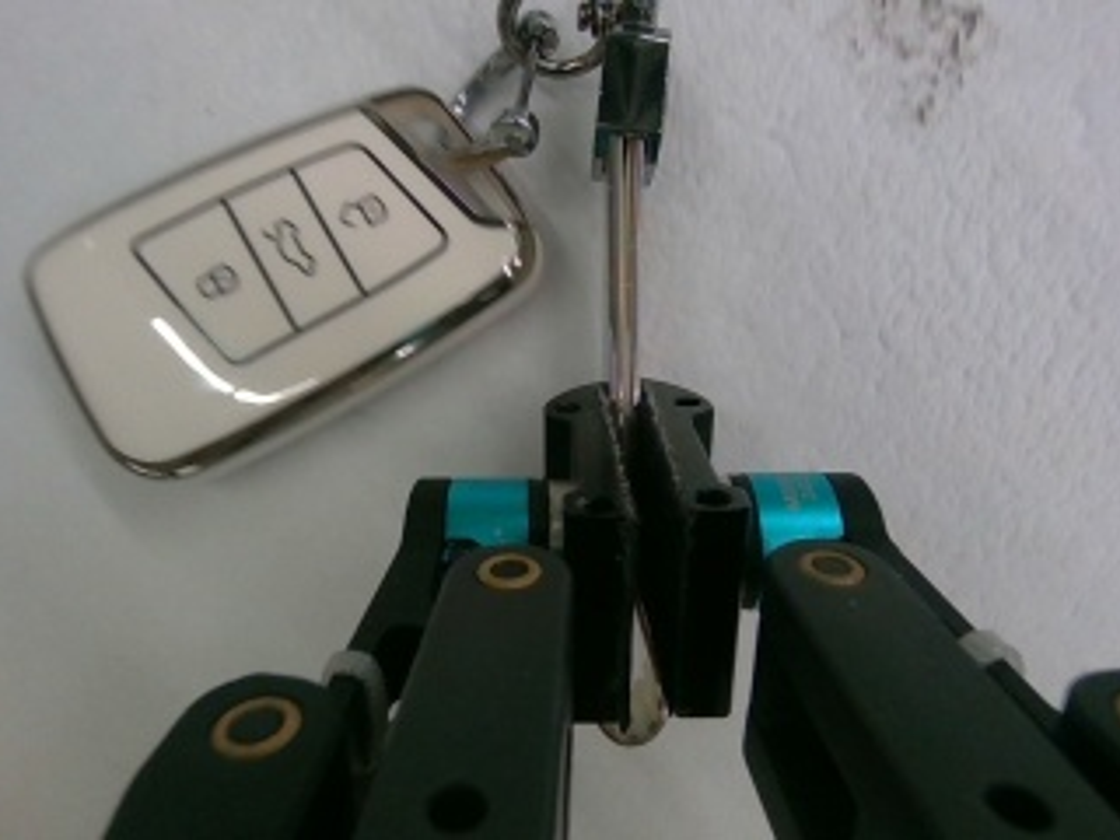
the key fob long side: 72 mm
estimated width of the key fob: 44 mm
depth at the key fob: 114 mm
